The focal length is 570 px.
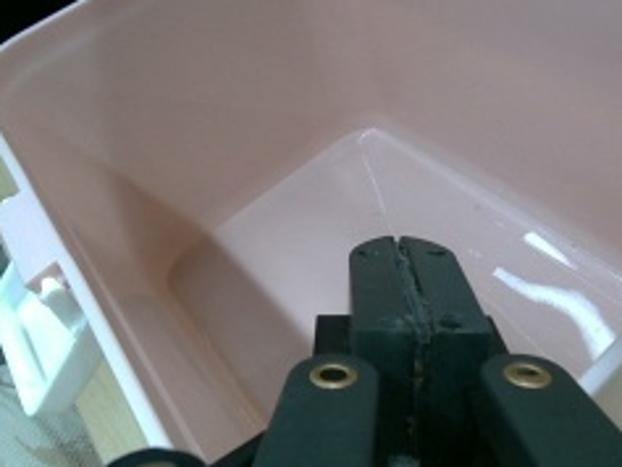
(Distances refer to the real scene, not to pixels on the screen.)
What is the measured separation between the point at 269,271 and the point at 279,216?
0.113ft

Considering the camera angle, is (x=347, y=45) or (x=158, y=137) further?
(x=347, y=45)

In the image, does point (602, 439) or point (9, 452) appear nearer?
point (602, 439)

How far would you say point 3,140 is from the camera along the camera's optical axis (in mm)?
172

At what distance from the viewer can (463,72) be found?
236 millimetres

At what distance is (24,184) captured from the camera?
142 millimetres

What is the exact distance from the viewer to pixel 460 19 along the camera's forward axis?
0.220 metres

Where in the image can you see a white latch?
(35,316)

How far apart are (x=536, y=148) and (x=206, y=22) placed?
14.5 centimetres

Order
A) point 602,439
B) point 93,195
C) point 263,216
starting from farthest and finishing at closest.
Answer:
point 263,216, point 93,195, point 602,439

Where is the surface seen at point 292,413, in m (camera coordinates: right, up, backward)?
(-0.002, -0.019, -0.061)

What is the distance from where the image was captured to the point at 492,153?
24.9cm

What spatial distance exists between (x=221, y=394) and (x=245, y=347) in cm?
2.4

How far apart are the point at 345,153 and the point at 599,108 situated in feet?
0.486

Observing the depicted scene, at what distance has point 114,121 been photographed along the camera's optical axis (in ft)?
0.796

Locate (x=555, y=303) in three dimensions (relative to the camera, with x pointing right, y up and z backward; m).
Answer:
(0.096, -0.027, -0.217)

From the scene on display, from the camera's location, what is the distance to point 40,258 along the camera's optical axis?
0.111m

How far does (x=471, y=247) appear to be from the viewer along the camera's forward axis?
0.807 ft
